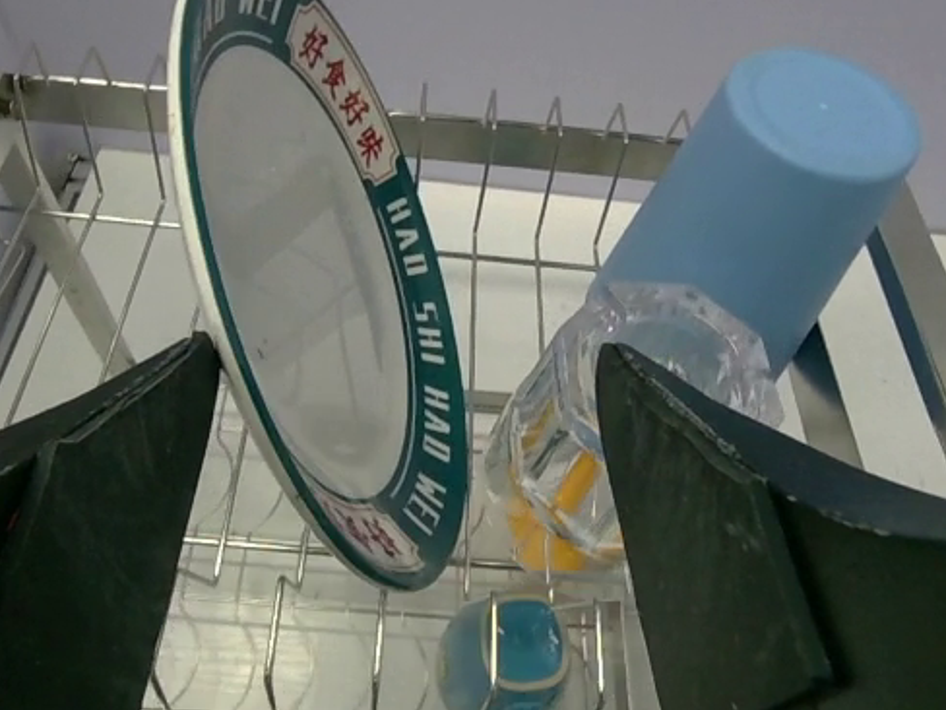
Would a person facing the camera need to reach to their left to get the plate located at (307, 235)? No
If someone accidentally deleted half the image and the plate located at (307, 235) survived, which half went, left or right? Right
